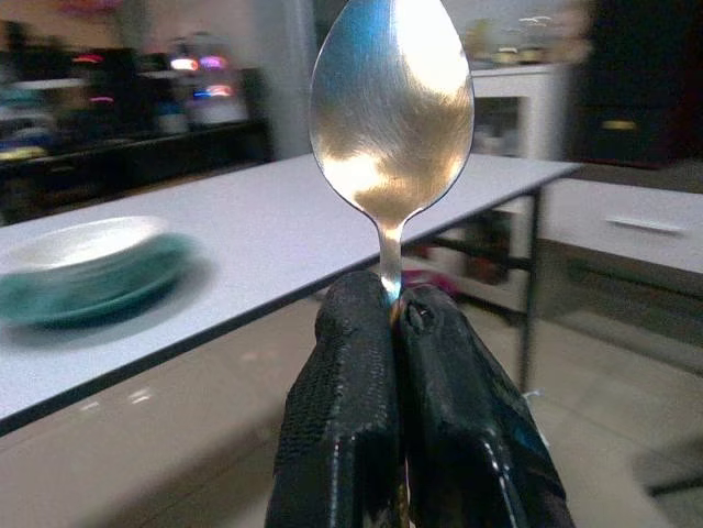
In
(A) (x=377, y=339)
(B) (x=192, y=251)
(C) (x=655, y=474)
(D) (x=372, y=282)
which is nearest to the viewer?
(A) (x=377, y=339)

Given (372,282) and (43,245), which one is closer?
(372,282)

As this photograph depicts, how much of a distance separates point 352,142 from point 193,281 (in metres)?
0.437

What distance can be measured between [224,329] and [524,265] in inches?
28.17

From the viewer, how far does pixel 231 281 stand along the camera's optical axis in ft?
1.652

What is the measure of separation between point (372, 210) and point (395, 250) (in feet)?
0.038

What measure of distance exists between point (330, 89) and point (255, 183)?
0.854 meters

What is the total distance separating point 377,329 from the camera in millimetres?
72

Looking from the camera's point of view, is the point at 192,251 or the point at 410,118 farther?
the point at 192,251

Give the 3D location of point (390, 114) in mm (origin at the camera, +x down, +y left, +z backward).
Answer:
(-37, -9, -111)

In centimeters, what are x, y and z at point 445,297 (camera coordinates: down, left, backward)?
(0.7, -1.8, -8.7)

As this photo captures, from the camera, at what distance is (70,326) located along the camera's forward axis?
1.380ft

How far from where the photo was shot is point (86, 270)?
16.60 inches

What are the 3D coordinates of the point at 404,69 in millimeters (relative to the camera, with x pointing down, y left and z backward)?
(-47, -12, -108)

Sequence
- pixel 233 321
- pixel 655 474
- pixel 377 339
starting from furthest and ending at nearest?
pixel 655 474
pixel 233 321
pixel 377 339

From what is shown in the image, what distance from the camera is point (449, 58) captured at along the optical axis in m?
0.109

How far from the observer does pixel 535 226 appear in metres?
0.913

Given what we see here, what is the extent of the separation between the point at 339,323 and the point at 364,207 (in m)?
0.046

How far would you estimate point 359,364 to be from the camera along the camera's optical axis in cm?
6.3

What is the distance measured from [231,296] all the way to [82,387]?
161mm

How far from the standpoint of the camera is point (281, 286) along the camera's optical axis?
482 millimetres

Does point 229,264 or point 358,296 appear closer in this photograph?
point 358,296

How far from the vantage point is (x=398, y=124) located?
11.2 centimetres
